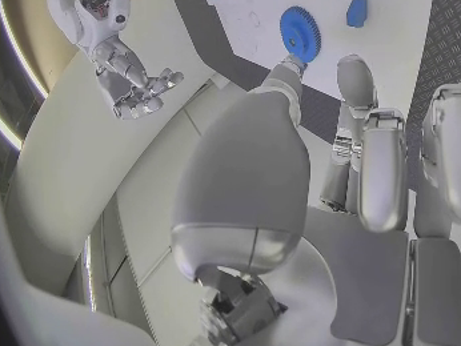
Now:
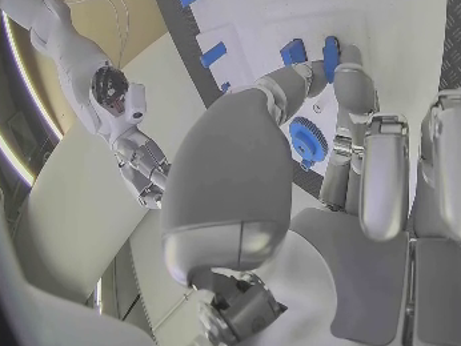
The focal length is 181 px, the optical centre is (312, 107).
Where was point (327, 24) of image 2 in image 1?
out of view
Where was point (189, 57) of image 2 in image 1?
out of view
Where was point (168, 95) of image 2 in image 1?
[156, 42]
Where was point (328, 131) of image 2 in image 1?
[322, 16]
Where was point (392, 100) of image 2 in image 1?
out of view
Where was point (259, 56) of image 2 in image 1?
out of view
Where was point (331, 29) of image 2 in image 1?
out of view
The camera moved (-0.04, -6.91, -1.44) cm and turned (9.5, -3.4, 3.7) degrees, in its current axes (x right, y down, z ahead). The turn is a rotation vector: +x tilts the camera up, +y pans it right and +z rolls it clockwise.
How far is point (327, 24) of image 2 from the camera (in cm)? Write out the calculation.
In image 1: out of view, so can't triangulate
Estimated depth ≈ 12.5 cm
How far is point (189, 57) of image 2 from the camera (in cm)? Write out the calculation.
In image 1: out of view, so can't triangulate
Estimated depth ≈ 46.2 cm
